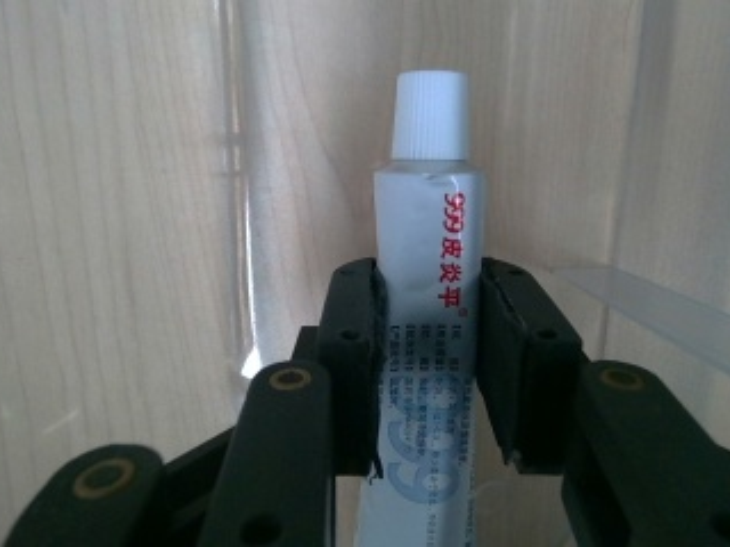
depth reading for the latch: Latch not found
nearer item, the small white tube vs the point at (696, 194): The small white tube
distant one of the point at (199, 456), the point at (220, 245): The point at (220, 245)
